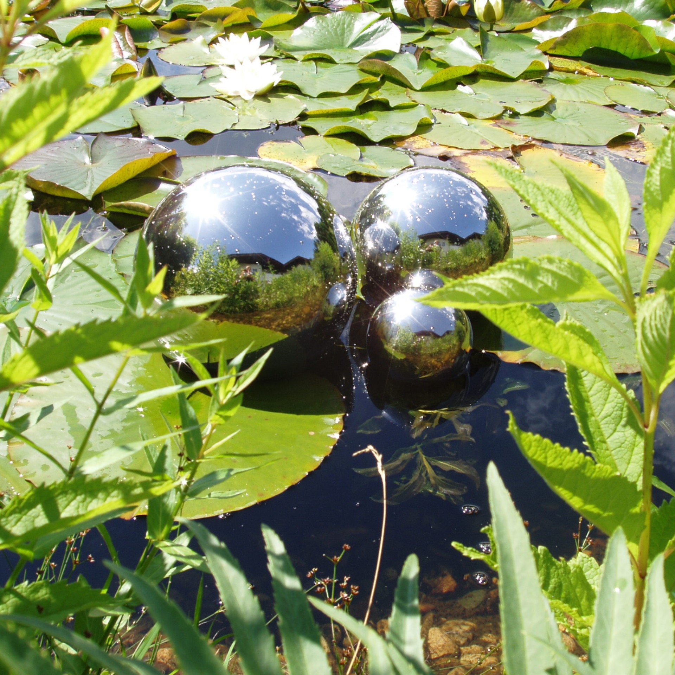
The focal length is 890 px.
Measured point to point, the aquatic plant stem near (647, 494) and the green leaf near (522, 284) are 21.2 centimeters apart.
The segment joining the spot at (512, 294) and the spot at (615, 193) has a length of 13.4 centimeters.
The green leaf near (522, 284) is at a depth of 63.4 centimeters.
